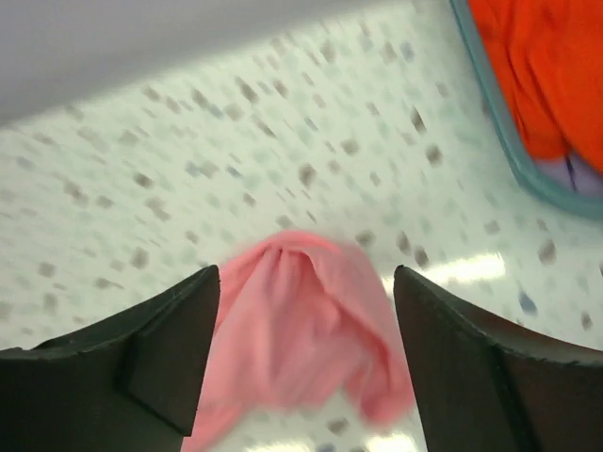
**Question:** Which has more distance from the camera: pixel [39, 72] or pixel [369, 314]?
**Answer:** Pixel [39, 72].

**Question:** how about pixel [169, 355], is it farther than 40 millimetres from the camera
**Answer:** yes

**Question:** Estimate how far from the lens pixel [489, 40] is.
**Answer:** Roughly 363 millimetres from the viewpoint.

